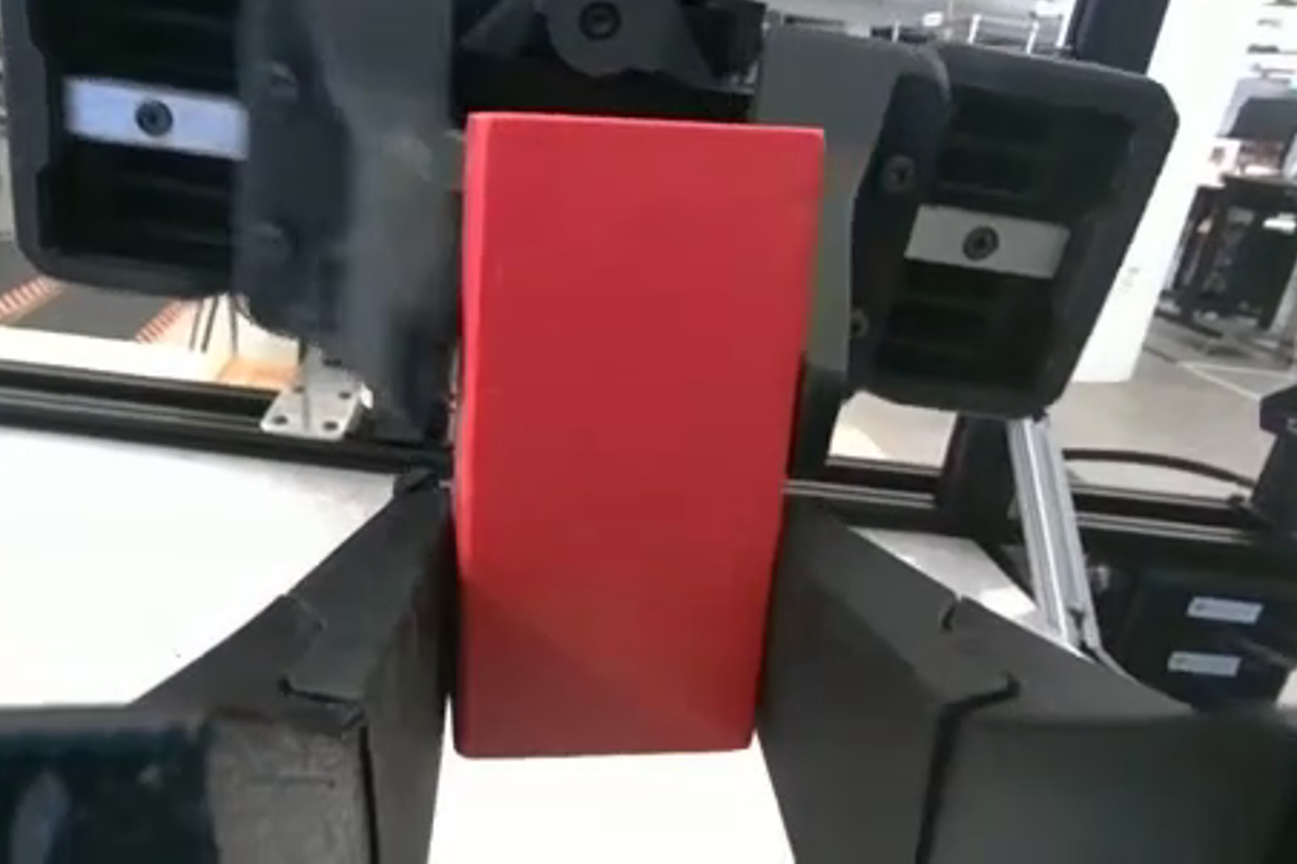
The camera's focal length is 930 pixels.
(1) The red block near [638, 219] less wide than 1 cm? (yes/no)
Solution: no
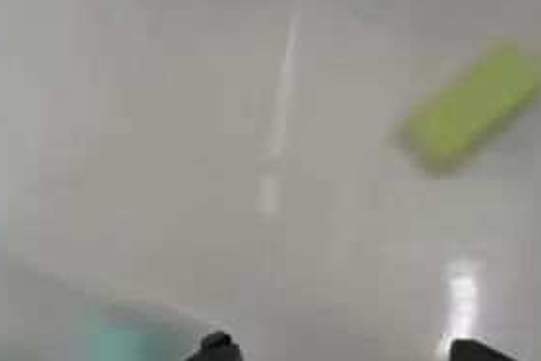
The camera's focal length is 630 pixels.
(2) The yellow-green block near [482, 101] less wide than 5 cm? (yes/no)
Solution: yes
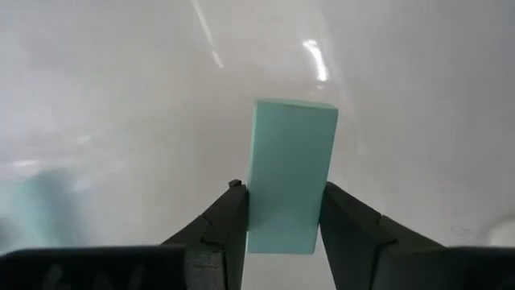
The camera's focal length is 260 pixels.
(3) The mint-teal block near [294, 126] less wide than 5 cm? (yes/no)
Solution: yes
